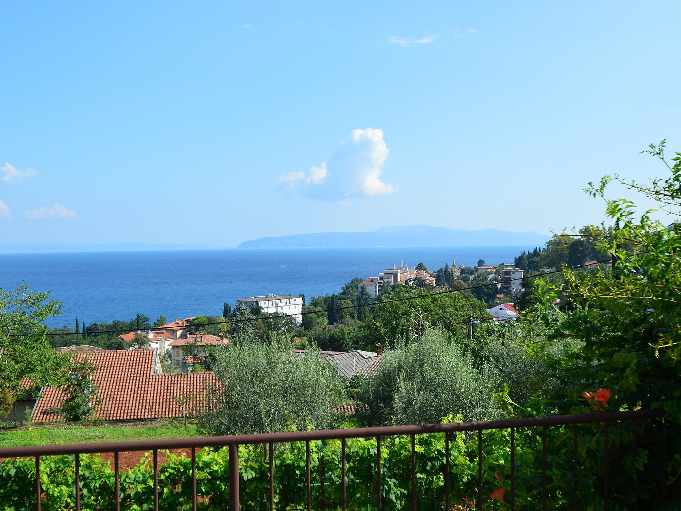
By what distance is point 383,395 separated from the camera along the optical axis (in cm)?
1309

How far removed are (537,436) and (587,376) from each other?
0.49 metres

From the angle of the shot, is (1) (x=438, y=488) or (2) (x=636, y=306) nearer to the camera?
(2) (x=636, y=306)

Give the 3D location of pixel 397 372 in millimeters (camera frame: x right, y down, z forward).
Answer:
(1458, 2980, 12602)

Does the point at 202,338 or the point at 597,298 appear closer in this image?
the point at 597,298

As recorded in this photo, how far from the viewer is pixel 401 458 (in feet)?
16.0

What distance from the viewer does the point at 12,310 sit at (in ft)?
43.2

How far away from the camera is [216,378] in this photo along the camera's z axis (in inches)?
445

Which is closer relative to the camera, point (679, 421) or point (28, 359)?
point (679, 421)

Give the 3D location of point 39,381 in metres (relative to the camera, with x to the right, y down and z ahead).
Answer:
(-8.07, 3.36, 13.28)

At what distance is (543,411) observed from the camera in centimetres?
244

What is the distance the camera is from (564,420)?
77.7 inches

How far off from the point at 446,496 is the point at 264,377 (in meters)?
9.02

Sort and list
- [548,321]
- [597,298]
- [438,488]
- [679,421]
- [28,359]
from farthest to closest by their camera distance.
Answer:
[28,359] → [438,488] → [548,321] → [597,298] → [679,421]

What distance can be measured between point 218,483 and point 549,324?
3760mm

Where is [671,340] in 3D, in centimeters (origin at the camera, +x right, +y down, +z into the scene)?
(133, 34, 199)

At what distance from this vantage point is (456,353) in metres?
11.9

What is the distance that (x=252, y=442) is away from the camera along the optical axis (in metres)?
1.82

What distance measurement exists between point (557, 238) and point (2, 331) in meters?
13.8

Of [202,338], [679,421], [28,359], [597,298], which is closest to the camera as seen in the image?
[679,421]

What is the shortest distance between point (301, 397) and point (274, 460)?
19.7 ft

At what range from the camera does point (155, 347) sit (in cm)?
6450

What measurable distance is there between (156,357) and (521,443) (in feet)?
84.0
